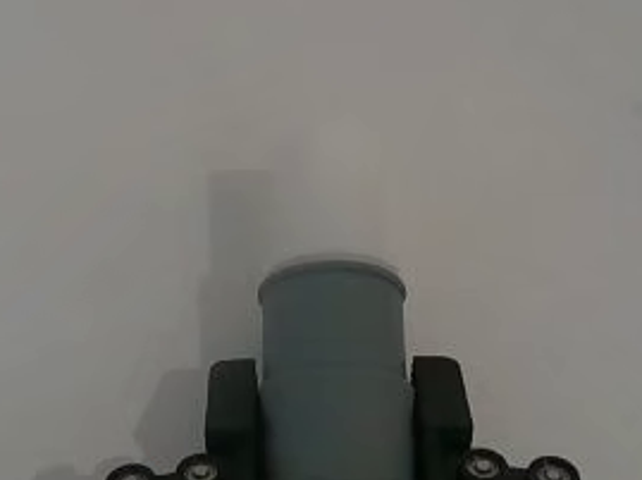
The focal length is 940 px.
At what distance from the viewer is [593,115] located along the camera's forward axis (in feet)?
0.59

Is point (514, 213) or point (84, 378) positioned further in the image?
point (514, 213)

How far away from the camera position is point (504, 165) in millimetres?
170

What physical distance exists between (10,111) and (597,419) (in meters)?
0.11

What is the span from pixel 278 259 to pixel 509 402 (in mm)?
43

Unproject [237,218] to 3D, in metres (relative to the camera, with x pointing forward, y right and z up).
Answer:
(0.155, -0.014, 0.003)

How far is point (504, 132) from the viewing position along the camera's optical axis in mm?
174

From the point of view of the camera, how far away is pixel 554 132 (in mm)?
176

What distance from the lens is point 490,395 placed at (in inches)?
5.82

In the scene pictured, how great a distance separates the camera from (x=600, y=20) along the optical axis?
0.19 metres

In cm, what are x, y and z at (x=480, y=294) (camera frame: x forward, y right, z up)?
(15.6, 2.6, -0.9)

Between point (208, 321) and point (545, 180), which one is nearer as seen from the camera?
point (208, 321)

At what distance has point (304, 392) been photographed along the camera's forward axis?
13.5cm

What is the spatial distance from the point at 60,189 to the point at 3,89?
0.02m

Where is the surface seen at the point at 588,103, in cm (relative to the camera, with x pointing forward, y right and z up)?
(18.1, 5.1, 2.6)

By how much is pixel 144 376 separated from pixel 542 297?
0.07 m

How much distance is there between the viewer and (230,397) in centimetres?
13.8

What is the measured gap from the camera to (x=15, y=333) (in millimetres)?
138

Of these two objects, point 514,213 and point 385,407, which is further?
point 514,213

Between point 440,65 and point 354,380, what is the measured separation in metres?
0.07

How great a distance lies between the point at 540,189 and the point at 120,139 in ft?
0.24
